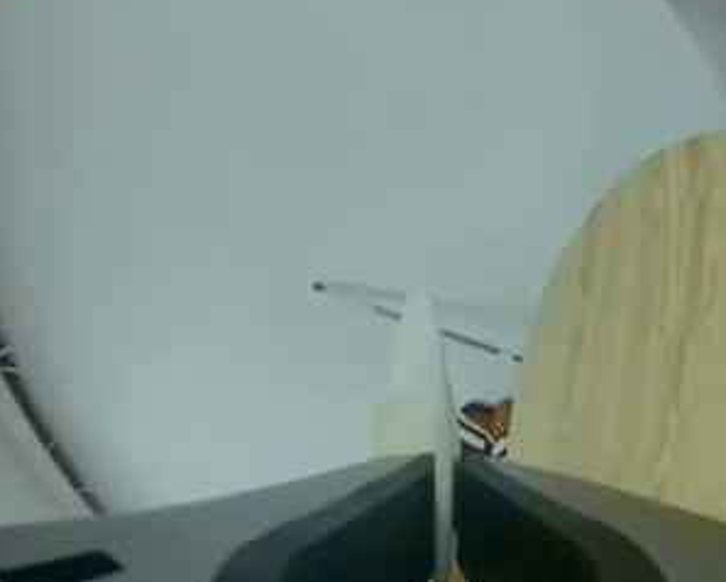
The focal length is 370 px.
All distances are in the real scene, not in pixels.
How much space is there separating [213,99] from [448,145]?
532 millimetres

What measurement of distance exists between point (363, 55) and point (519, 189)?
0.44 metres

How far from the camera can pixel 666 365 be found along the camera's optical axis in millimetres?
237

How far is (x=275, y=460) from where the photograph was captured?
1483 millimetres

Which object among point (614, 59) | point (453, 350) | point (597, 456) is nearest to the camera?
point (597, 456)

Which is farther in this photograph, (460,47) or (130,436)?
(130,436)

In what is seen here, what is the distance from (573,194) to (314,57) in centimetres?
63.8

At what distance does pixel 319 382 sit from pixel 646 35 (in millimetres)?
1271

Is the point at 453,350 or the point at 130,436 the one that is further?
the point at 130,436

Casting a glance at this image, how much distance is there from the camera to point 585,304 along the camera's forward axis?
1.316 feet

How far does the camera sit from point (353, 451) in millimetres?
1364

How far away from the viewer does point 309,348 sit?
1.11 m

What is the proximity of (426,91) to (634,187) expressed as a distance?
19.53 inches

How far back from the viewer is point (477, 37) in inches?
23.96

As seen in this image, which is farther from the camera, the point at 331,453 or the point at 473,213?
the point at 331,453

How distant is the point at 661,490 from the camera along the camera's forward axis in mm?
207

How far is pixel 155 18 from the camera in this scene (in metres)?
0.70

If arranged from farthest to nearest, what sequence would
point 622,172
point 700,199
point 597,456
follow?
point 622,172 → point 597,456 → point 700,199

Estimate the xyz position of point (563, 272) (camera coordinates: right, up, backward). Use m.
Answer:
(0.289, 0.026, -0.483)

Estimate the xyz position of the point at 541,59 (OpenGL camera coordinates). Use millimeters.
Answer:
(334, 468, -600)

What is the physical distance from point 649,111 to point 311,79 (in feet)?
2.40

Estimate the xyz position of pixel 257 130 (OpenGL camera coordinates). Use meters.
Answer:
(-0.243, 0.349, -0.797)

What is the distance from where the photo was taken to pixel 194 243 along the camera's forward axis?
987 millimetres
